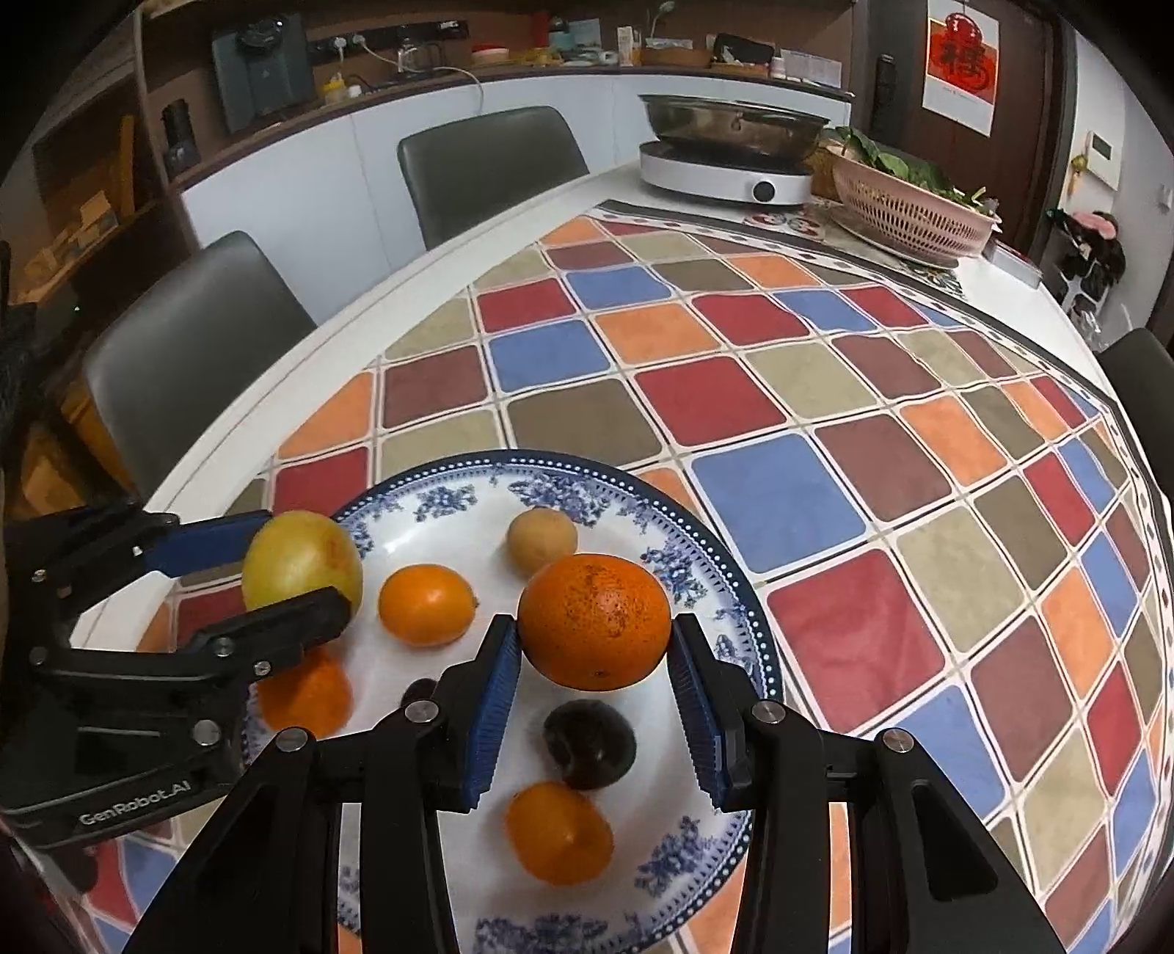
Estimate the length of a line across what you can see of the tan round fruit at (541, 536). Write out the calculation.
Physical span ≈ 2.9 cm
Edge pixels: (507, 557), (570, 519)
Span in pixels = √((570 − 507)² + (557 − 519)²) = 74 px
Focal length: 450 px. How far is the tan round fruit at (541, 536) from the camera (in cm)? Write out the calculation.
Distance = focal length × physical span ÷ span in pixels = 450 × 2.9 ÷ 74 = 17.6 cm
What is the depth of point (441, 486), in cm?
20.2
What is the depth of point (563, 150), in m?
0.66
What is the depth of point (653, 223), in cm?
42.7
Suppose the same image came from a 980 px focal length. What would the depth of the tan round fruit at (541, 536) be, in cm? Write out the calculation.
Distance = focal length × physical span ÷ span in pixels = 980 × 2.9 ÷ 74 = 38.4 cm
